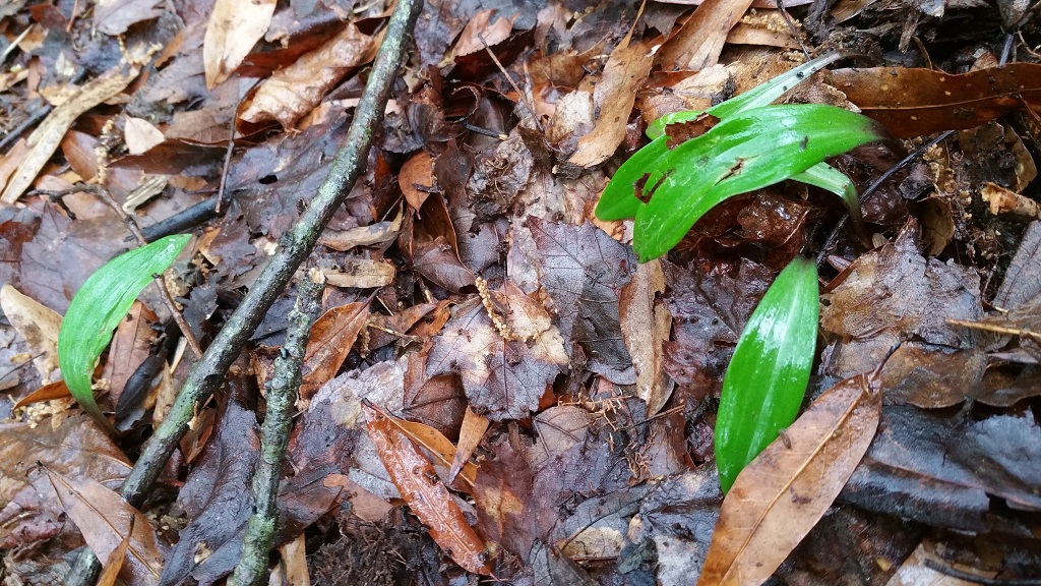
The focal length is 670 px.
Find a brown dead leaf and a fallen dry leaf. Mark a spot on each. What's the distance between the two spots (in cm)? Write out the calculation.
Brown dead leaf: at (426, 494), depth ≈ 26.6 cm
Fallen dry leaf: at (791, 483), depth ≈ 21.4 cm
Offset in the image plane ≈ 12.5 cm
Depth offset = 26.6 - 21.4 = 5.2 cm
Total distance = sqrt(offset in the image plane^2 + depth offset^2) = sqrt(12.5^2 + 5.2^2) = 13.5 cm
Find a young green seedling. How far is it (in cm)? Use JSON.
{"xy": [732, 161], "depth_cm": 24.0}
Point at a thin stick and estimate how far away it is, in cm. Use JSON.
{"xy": [278, 434], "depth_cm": 26.6}
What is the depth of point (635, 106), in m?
0.321
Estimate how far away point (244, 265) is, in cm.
35.8
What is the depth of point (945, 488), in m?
0.200
